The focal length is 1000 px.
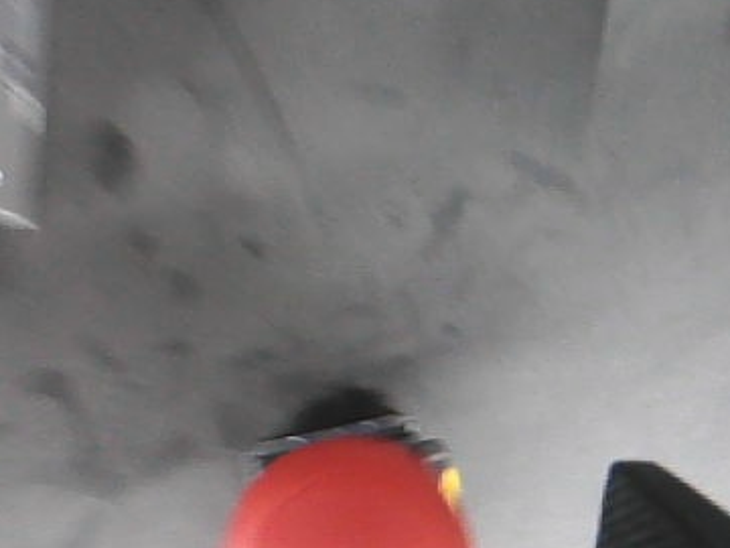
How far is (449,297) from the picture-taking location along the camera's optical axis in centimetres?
23.8

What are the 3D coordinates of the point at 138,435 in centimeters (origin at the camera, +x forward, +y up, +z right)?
(23.4, -3.8, -5.3)

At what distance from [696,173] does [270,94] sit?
0.334 feet

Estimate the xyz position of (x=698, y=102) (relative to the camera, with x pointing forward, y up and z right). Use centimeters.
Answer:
(24.3, 4.0, 7.8)

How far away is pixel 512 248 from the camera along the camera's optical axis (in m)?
0.24

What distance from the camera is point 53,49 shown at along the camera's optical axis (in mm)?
243

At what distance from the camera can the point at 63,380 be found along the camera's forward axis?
0.772 ft

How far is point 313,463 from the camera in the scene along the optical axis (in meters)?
0.16

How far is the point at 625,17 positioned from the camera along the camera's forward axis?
0.24 meters

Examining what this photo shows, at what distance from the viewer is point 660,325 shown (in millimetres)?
238

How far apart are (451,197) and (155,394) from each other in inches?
3.32

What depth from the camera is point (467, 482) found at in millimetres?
235

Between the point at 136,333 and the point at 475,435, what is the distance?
0.08 metres

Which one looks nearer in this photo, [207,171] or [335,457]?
[335,457]

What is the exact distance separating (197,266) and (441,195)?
0.06 metres

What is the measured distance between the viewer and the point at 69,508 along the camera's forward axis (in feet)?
0.76

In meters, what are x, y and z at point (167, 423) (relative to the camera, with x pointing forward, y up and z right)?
(0.235, -0.035, -0.047)

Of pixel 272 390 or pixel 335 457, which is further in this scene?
pixel 272 390

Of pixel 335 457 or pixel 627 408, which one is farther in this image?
pixel 627 408

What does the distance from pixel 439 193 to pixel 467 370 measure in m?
0.04

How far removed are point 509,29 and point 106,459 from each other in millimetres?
140
